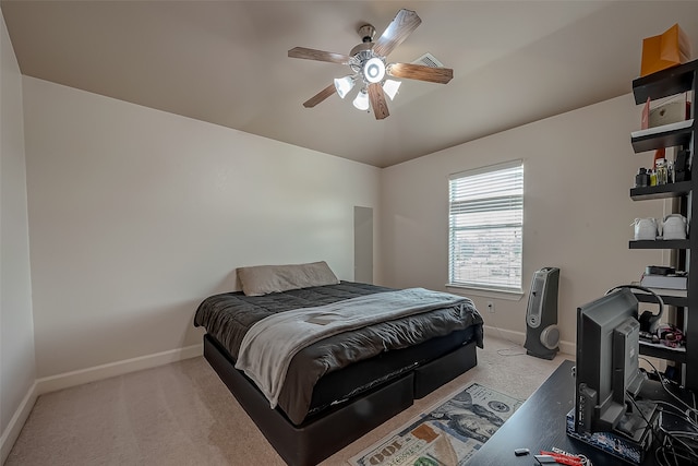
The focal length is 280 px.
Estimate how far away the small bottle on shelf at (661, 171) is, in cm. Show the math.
Endpoints: (660, 158), (662, 184)
Actual span ~ 12.4 cm
Span in pixels = sqrt((662 - 660)**2 + (184 - 158)**2) = 26 px
Distance = focal length * actual span / span in pixels = 280 * 12.4 / 26 = 133.5 cm
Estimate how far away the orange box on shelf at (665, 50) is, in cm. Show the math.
Endpoints: (640, 61), (689, 44)
Actual span ~ 25.2 cm
Span in pixels = sqrt((689 - 640)**2 + (61 - 44)**2) = 52 px
Distance = focal length * actual span / span in pixels = 280 * 25.2 / 52 = 135.7 cm
